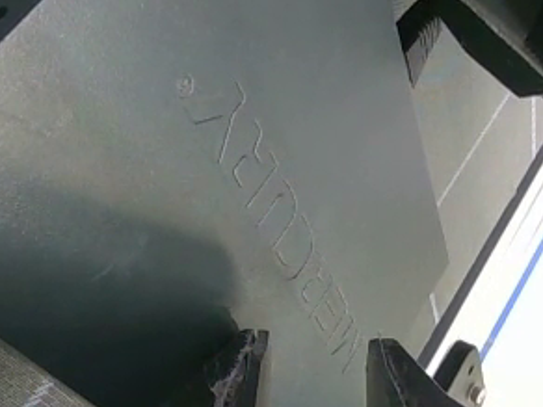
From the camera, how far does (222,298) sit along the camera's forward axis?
0.453ft

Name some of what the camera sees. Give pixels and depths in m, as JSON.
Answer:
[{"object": "switch", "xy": [158, 121], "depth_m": 0.112}]

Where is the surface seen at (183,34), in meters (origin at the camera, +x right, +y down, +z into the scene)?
(-0.013, -0.025, 0.111)

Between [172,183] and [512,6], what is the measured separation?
0.10m

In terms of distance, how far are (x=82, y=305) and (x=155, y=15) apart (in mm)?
44

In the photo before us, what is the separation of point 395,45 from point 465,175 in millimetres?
144

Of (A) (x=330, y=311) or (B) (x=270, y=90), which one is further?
(A) (x=330, y=311)

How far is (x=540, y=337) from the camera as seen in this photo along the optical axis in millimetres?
492

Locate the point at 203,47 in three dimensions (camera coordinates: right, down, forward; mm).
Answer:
(-10, -24, 115)

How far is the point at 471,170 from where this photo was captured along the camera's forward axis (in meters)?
0.29

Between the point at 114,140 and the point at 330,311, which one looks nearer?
the point at 114,140

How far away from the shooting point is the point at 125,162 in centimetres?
10.9

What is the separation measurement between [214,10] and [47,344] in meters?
0.06

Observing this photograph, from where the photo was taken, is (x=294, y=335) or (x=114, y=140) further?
(x=294, y=335)

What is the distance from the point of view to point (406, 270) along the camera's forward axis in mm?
205

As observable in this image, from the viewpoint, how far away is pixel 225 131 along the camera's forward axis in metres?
0.12

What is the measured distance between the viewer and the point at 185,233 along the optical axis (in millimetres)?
124

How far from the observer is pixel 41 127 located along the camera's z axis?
0.10 metres
